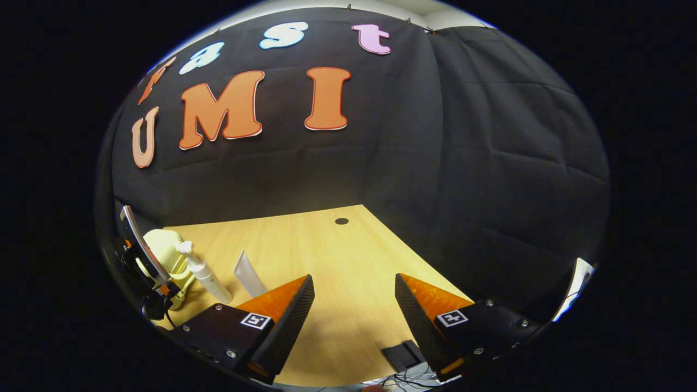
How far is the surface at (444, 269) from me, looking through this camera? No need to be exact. The camera is 78cm from the surface at (444, 269).
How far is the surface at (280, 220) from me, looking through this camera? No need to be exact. The camera is 68cm from the surface at (280, 220).
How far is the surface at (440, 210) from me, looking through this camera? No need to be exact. The camera is 78cm from the surface at (440, 210).
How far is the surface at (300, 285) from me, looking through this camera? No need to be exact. The camera is 12cm from the surface at (300, 285).
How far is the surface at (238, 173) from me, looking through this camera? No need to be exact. The camera is 58cm from the surface at (238, 173).
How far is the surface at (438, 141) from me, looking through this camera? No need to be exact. The camera is 70cm from the surface at (438, 141).
